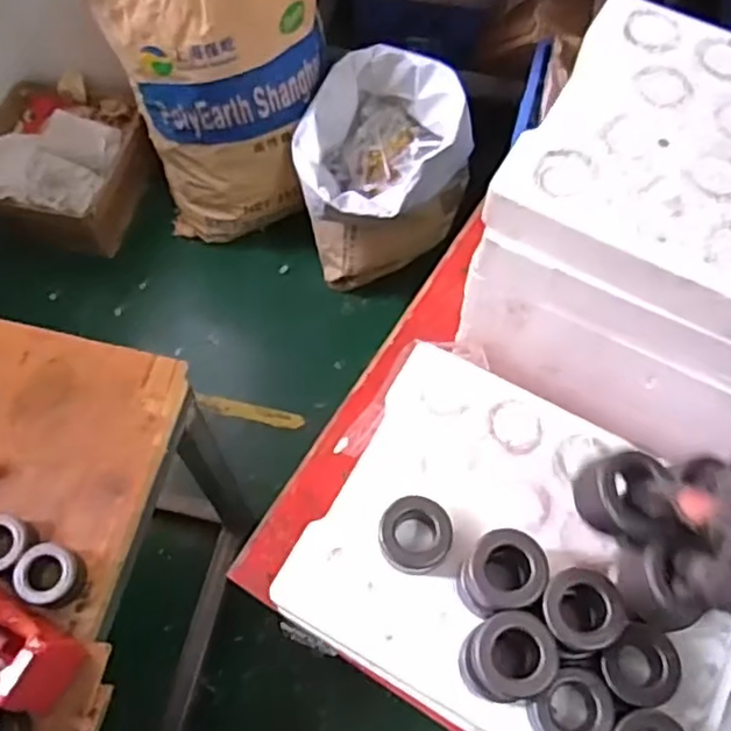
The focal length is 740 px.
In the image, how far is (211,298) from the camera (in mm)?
1740

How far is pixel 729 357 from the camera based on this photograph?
60.1cm

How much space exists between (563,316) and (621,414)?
0.146 meters

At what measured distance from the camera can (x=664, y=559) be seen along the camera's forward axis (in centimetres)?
50.3

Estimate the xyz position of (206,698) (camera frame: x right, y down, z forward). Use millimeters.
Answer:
(-277, 581, 1294)

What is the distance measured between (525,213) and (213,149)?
1.013 metres

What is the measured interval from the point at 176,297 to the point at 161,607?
2.323 feet

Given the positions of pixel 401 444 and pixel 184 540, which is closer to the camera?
pixel 401 444

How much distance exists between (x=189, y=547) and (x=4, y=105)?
1090 millimetres

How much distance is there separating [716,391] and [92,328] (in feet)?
4.395

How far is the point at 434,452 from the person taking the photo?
68.8cm

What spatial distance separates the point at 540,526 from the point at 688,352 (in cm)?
19.7

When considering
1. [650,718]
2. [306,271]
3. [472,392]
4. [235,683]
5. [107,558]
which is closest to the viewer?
[650,718]

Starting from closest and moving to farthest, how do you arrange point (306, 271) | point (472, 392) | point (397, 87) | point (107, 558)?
point (472, 392) → point (107, 558) → point (397, 87) → point (306, 271)

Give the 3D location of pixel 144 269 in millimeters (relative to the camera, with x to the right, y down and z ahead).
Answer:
(-499, -217, 1680)

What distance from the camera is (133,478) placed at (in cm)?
82.5

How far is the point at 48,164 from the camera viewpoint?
159.6cm

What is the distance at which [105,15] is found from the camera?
4.075 feet

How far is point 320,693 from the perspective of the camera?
50.28 inches

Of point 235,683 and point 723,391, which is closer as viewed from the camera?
point 723,391

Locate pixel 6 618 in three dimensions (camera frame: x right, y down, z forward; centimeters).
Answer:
(-33.4, 23.6, 69.1)

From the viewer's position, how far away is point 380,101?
1.549 metres

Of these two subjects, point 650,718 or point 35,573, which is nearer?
point 650,718
